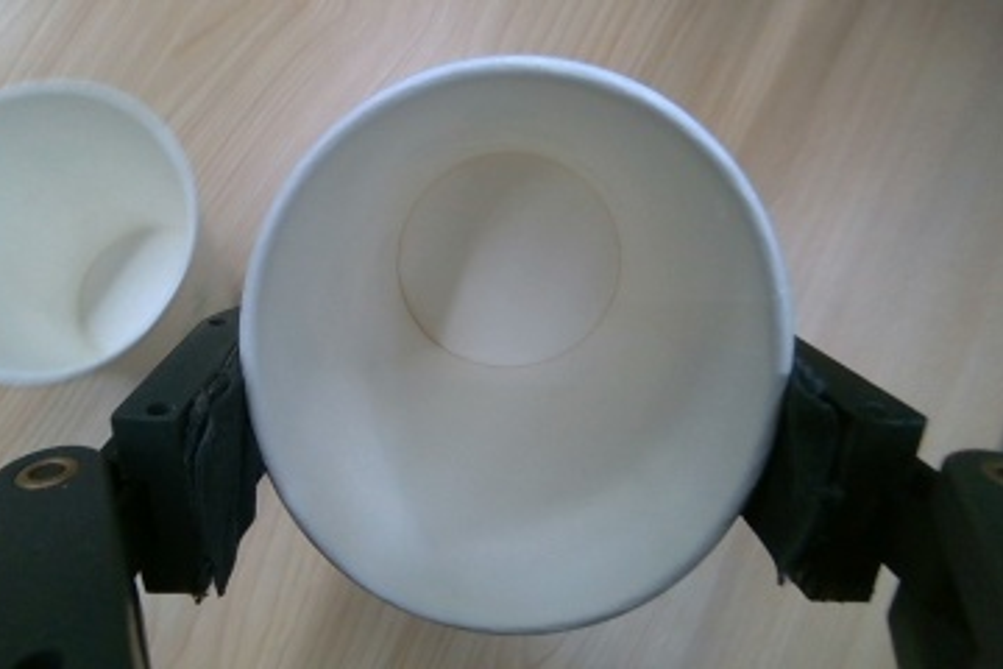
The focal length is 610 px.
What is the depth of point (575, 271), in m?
0.13
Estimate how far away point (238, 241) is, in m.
0.22
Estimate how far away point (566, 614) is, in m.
0.08
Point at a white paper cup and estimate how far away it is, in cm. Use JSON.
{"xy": [519, 338], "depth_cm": 13.5}
